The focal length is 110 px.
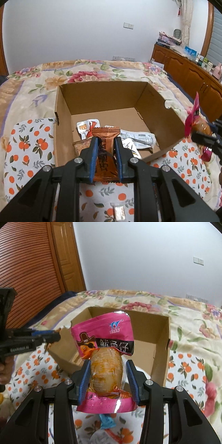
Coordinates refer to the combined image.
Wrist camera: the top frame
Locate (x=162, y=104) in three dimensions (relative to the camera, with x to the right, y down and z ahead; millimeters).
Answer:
(163, -20, 304)

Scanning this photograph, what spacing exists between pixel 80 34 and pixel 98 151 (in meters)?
1.587

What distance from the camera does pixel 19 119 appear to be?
0.974ft

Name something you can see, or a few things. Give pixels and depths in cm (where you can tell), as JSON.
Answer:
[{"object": "small packet", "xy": [119, 212]}, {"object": "open cardboard box", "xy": [159, 109], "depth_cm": 31.6}, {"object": "wooden cabinet", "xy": [198, 80]}, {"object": "orange-print cloth", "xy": [28, 147], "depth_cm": 23.0}, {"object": "floral quilt", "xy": [28, 88], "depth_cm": 44.1}, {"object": "orange-brown snack packet", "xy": [105, 159], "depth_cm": 10.7}]

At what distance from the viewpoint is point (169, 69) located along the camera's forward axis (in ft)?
4.560

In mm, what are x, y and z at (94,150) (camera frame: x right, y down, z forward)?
(-15, 37, 93)

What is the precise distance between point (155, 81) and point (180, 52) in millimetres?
991

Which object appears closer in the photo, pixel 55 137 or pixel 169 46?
pixel 55 137

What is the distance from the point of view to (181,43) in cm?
122.8

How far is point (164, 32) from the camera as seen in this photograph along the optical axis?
1358 millimetres

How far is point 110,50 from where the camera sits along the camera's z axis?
57.93 inches

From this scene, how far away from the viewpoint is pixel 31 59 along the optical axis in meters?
1.088

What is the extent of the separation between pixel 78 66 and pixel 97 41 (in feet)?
3.062

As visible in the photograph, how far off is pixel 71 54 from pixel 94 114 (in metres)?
1.381

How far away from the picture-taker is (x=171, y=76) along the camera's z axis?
3.107ft

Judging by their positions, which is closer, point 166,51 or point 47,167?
point 47,167

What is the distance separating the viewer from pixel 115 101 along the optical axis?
0.375 meters

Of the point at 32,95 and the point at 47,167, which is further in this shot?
the point at 32,95
